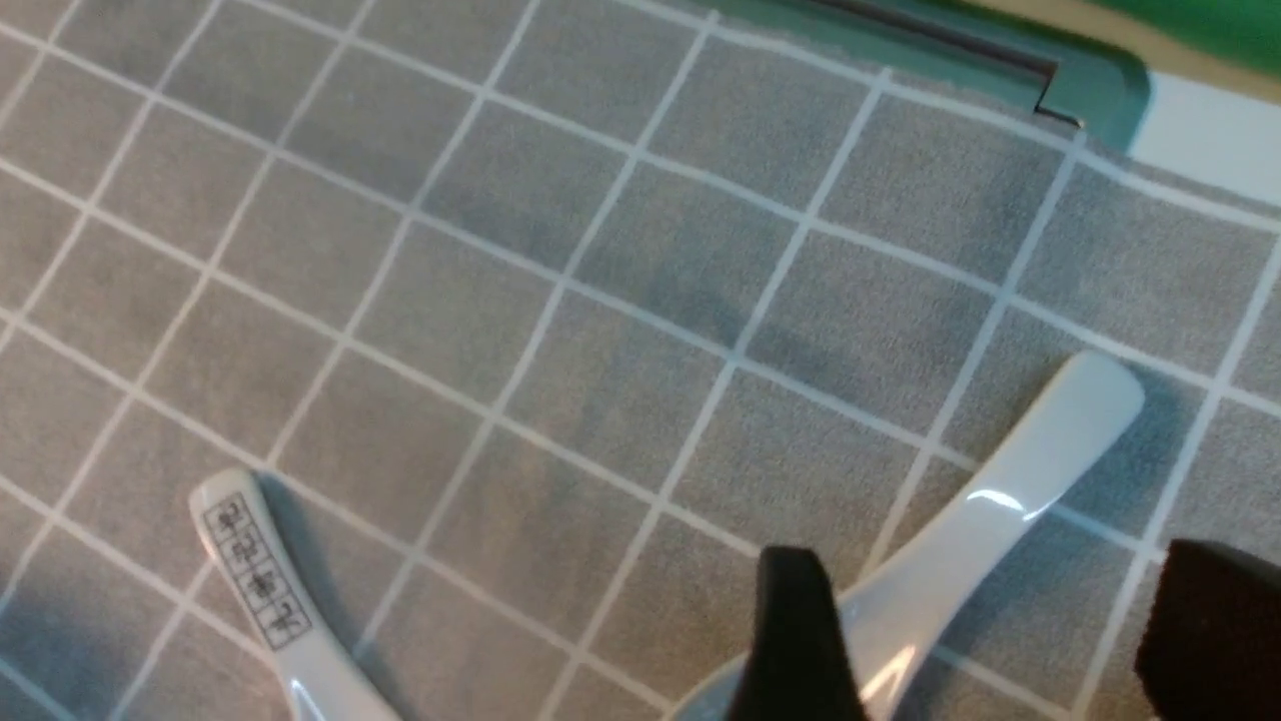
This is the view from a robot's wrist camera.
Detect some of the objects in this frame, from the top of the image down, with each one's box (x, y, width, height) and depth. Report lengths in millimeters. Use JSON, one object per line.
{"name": "green plastic tray", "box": [692, 0, 459, 151], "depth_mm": 208}
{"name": "white spoon", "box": [669, 351, 475, 370], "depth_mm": 188}
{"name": "white spoon", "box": [189, 470, 210, 251], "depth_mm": 218}

